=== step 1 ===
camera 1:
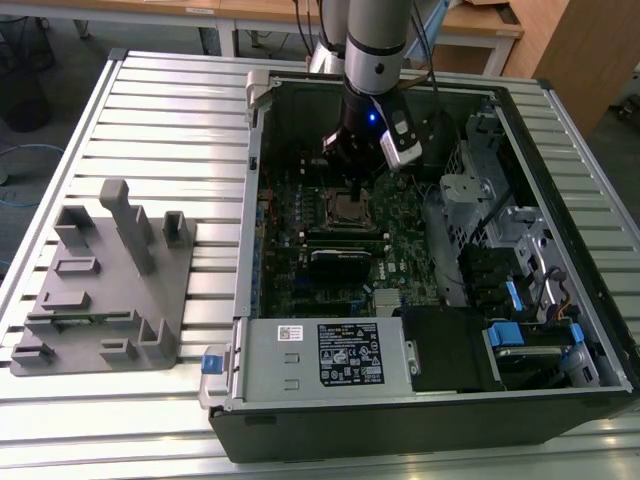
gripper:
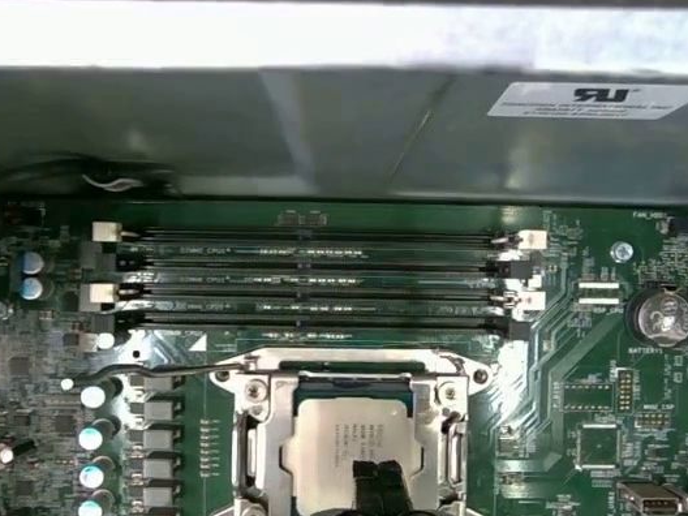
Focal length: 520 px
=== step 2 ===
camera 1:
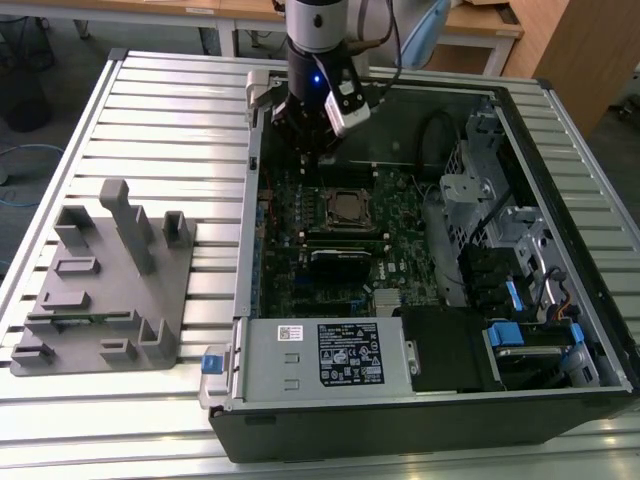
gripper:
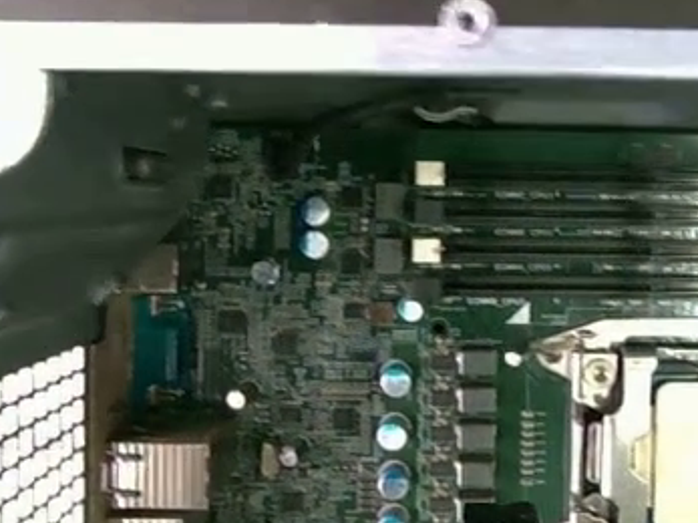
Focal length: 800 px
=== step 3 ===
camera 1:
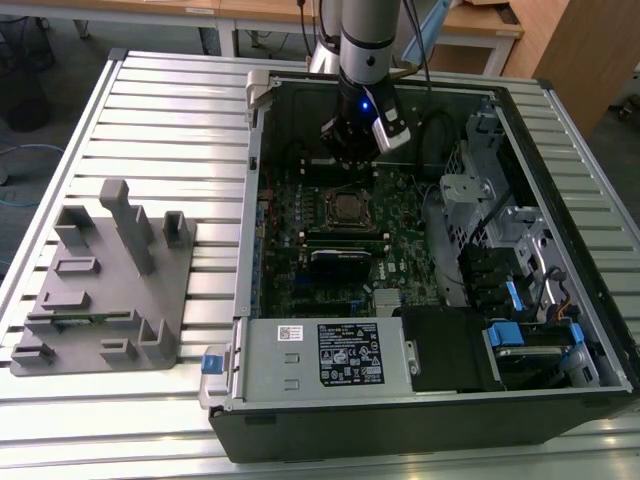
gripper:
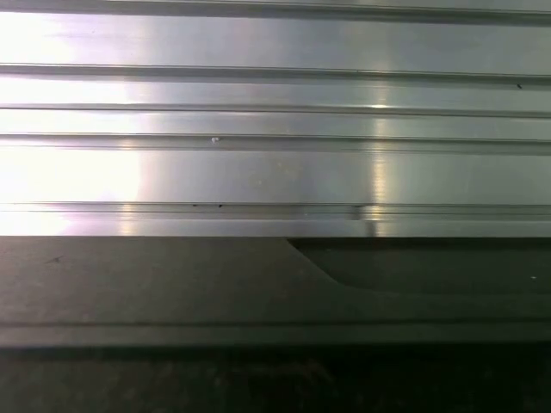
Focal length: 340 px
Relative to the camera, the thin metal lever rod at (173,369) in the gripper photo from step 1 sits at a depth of 18 centimeters.
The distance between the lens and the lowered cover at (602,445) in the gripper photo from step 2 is 22 centimeters.
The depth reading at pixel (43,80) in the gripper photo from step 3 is 20 centimeters.
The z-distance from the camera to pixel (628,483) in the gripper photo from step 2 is 22 centimeters.
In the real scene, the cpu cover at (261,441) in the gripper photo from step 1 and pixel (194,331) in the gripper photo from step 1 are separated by 5 centimeters, point to point.
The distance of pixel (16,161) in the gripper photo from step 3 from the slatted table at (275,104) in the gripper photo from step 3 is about 16 centimeters.
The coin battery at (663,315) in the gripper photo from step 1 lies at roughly 19 centimeters from the camera.
